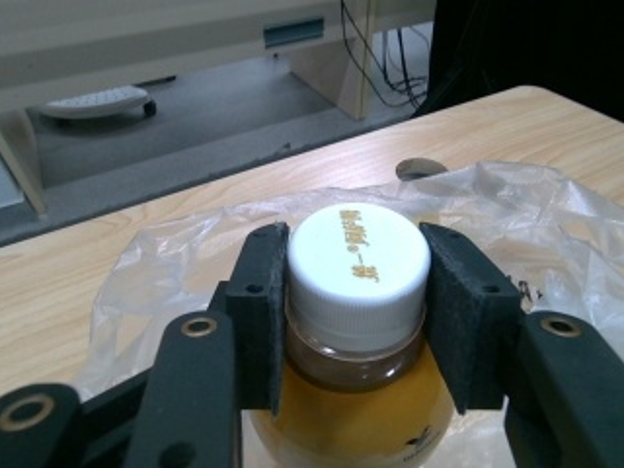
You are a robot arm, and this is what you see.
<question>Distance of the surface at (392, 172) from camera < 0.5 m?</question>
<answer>yes</answer>
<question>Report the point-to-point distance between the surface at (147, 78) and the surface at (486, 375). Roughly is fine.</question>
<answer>about 1.32 m</answer>
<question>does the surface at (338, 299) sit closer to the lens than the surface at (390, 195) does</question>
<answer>yes</answer>
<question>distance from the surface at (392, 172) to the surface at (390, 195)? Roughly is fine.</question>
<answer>about 0.15 m</answer>
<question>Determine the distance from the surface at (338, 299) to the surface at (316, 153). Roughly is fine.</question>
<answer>about 0.36 m</answer>
